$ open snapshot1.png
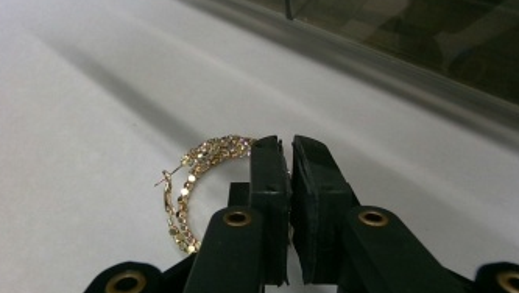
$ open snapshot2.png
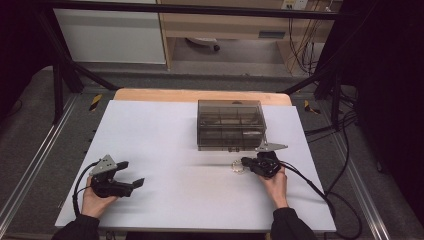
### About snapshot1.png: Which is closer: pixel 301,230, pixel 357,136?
Pixel 301,230.

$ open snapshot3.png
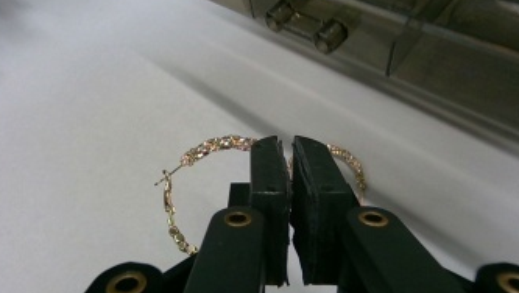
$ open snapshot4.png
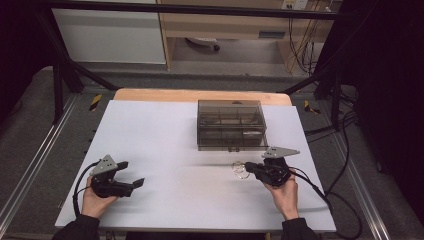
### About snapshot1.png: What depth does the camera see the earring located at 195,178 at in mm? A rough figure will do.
132 millimeters.

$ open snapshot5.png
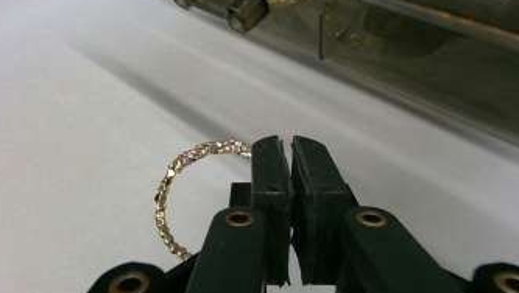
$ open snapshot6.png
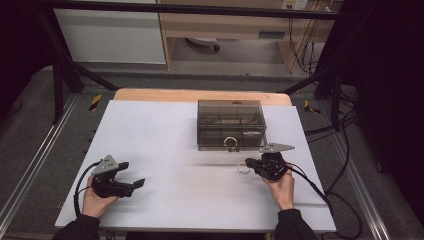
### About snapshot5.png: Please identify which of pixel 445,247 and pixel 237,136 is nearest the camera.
Pixel 445,247.

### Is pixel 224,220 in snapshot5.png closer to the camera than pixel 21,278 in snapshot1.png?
Yes.

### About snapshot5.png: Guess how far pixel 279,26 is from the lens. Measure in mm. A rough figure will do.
107 millimeters.

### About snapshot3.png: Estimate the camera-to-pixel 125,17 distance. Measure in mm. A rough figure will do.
302 millimeters.

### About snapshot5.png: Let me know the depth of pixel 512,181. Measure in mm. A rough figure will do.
150 millimeters.

